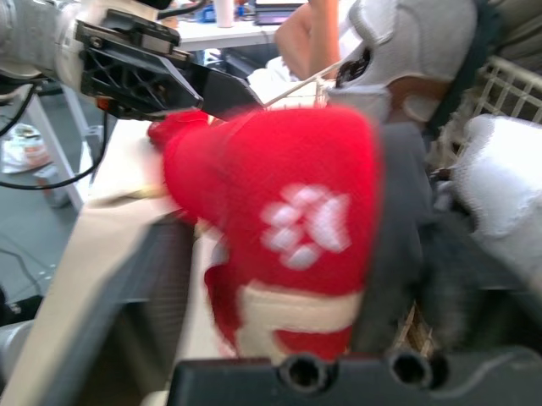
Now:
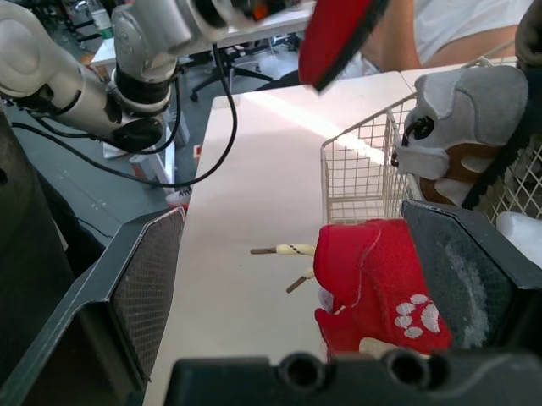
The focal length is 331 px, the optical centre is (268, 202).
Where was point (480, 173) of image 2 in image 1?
[425, 122]
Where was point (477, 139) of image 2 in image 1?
[422, 71]
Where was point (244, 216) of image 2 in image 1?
[151, 213]
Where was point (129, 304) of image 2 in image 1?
on the gripper
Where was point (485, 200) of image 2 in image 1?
[429, 162]
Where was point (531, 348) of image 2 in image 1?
on the gripper
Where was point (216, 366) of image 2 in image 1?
on the gripper
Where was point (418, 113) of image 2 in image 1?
[352, 58]
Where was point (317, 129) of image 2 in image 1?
hidden
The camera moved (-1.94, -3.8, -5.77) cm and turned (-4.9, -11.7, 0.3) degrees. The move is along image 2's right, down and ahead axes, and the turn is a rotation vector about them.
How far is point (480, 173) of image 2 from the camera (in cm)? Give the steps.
Same point in image 1: (425, 122)
Lens distortion: too large to triangulate
Depth by eye ~ 20.4 cm
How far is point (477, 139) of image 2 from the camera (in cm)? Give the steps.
Same point in image 1: (422, 71)
Lens distortion: small
With the camera's turn undone = (422, 71) rotated by (4.9, 11.7, -0.3) degrees = (523, 15)
Shift in y = 15 - 139 = -124 px
Pixels from centre = 15 - 202 = -187 px
Depth = (focal length * move down - pixels from centre * move ahead) / shift = (331 * (-3.8) - (-187) * (-5.77)) / (-124) = (-1257.8 - 1078.99) / (-124) = -2336.79 / (-124) = 18.8 cm
